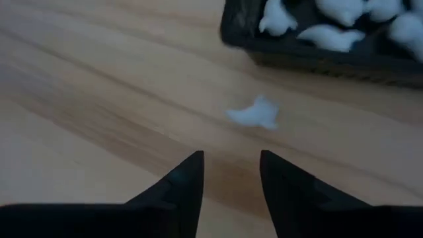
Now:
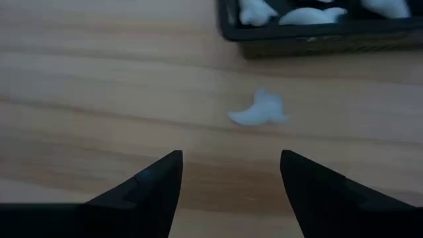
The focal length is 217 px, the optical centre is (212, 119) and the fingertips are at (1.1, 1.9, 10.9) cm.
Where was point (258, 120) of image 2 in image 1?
[251, 122]
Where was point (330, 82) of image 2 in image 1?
[330, 104]
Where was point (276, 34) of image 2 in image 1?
[276, 48]
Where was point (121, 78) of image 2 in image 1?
[146, 56]
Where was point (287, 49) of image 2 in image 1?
[293, 63]
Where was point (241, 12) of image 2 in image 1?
[262, 19]
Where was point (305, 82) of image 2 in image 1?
[305, 98]
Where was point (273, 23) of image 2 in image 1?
[290, 36]
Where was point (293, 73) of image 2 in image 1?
[297, 87]
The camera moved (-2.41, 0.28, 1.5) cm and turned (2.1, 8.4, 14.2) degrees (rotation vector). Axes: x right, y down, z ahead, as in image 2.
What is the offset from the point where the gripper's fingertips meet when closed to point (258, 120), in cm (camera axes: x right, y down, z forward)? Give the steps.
In image 1: (251, 122)
Lens distortion: small
Without the rotation = (251, 122) rotated by (-2.1, -8.4, -14.2) degrees = (220, 124)
Parallax in x = 220 - 258 = -38 px
Pixels from centre = 220 - 212 = 8 px
Depth = (focal length * move right - pixels from centre * move ahead) / parallax = (217 * (-2.41) - 8 * 1.5) / (-38) = (-522.97 - 12) / (-38) = -534.97 / (-38) = 14.1 cm
Right of the camera = (x - centre x) * depth / focal length = (258 - 212) * 14.1 / 217 = 3.0 cm
Down from the camera = (y - centre y) * depth / focal length = (120 - 119) * 14.1 / 217 = 0.1 cm
From the fingertips = (right, down, depth) - fingertips = (3.0, 0.1, 14.1) - (1.1, 1.9, 10.9) = (1.9, -1.8, 3.2) cm
Between the fingers? no
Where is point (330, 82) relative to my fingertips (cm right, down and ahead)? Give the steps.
In image 1: (330, 104)
Lens distortion: small
Without the rotation = (330, 104) rotated by (-2.1, -8.4, -14.2) degrees = (286, 90)
Parallax in x = 286 - 330 = -44 px
Pixels from centre = 286 - 212 = 74 px
Depth = (focal length * move right - pixels from centre * move ahead) / parallax = (217 * (-2.41) - 74 * 1.5) / (-44) = (-522.97 - 111) / (-44) = -633.97 / (-44) = 14.4 cm
Right of the camera = (x - centre x) * depth / focal length = (330 - 212) * 14.4 / 217 = 7.8 cm
Down from the camera = (y - centre y) * depth / focal length = (82 - 119) * 14.4 / 217 = -2.5 cm
From the fingertips = (right, down, depth) - fingertips = (7.8, -2.5, 14.4) - (1.1, 1.9, 10.9) = (6.7, -4.4, 3.5) cm
Between the fingers? no
